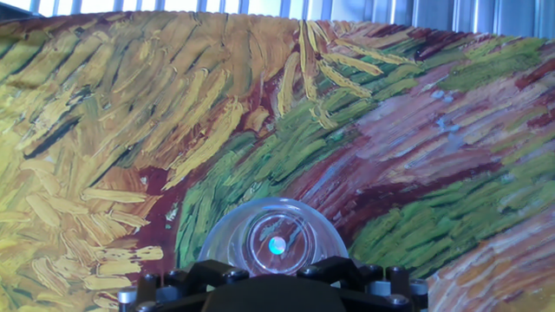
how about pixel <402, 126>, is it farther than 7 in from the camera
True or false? True.
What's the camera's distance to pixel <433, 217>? 14 in from the camera.
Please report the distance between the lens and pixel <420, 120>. Looks like 14 in.
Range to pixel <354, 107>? I'd estimate 14 in.
